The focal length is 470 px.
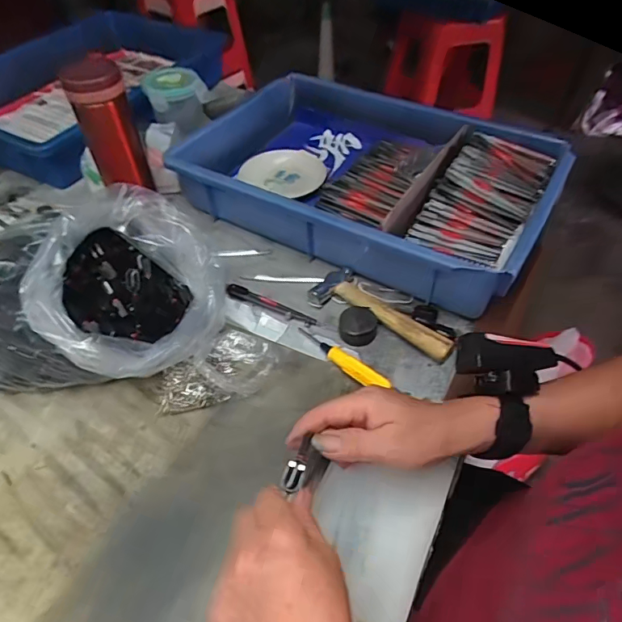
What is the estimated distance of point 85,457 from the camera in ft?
1.316

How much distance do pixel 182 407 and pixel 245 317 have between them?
12.3cm

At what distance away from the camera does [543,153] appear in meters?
0.599

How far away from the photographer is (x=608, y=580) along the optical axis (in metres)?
0.205

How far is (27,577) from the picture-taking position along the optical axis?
0.341 meters

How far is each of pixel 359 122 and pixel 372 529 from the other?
23.10 inches

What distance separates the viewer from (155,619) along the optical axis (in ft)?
1.060

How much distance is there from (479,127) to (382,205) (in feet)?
0.563

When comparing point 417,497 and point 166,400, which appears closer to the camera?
point 417,497

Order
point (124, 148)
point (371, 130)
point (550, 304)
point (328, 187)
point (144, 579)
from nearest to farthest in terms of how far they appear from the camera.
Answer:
point (144, 579) → point (124, 148) → point (328, 187) → point (371, 130) → point (550, 304)

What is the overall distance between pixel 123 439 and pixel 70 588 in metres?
0.116

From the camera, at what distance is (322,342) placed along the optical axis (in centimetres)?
47.6

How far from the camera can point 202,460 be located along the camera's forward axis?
0.400 metres

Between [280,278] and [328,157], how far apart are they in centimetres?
27.2

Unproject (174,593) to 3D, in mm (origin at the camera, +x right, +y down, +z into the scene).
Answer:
(-98, 202, 334)

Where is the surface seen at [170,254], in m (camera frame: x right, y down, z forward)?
(-0.148, -0.059, 0.489)

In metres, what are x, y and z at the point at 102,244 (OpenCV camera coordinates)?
(-0.212, -0.068, 0.474)

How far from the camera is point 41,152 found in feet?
2.032

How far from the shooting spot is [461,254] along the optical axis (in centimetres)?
55.4

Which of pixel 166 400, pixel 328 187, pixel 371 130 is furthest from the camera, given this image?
pixel 371 130

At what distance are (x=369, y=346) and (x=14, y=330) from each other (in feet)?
1.053

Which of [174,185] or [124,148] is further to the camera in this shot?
[174,185]
